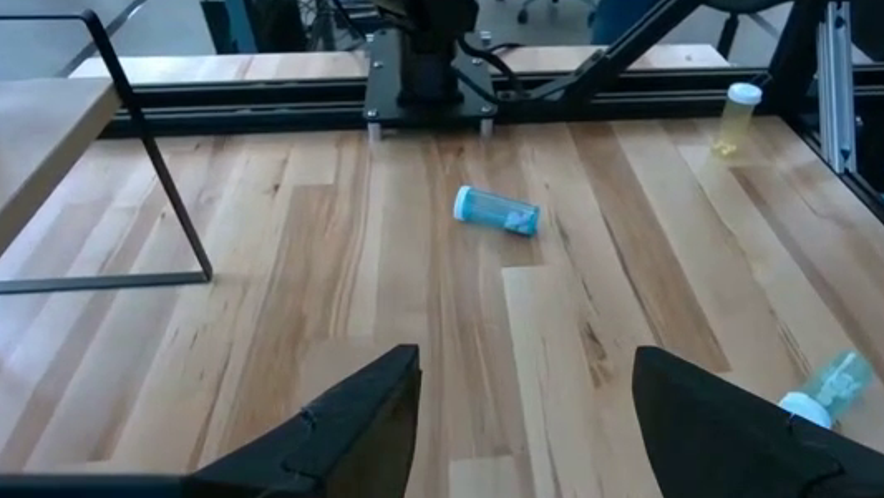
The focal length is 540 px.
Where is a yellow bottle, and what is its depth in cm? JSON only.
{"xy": [738, 117], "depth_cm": 47.2}
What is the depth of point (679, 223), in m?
0.428
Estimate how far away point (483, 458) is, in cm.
28.7
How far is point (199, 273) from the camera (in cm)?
37.8
